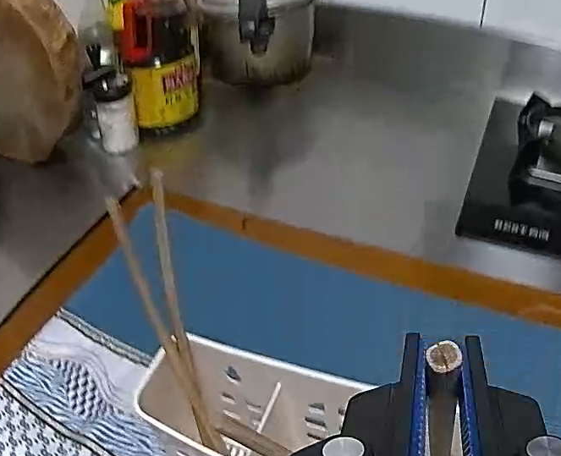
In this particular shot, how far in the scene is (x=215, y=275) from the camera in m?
0.530

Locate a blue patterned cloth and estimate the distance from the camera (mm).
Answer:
(302, 305), 493 mm

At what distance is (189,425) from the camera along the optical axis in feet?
1.008

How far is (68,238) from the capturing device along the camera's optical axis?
25.09 inches

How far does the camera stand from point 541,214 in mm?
622

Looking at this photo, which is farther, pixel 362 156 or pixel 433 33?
pixel 433 33

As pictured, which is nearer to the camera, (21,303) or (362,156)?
(21,303)

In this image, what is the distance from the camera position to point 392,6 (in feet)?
3.071

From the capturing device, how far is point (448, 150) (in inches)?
29.64

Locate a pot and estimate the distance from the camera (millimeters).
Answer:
(260, 26), 747 millimeters

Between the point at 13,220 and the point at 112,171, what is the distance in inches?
6.62

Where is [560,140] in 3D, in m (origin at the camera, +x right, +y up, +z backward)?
(0.405, 0.132, -0.677)

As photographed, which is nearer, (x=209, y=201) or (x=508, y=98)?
(x=209, y=201)

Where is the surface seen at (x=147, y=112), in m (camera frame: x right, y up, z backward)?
(-0.216, 0.176, -0.790)

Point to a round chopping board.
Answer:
(2, 60)

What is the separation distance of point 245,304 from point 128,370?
13.2 centimetres

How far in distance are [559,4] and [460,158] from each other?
378 mm

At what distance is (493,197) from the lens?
25.89 inches

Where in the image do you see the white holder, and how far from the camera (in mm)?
(234,407), 321 mm

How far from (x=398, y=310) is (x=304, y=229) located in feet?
0.575

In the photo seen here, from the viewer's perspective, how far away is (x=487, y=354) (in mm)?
421
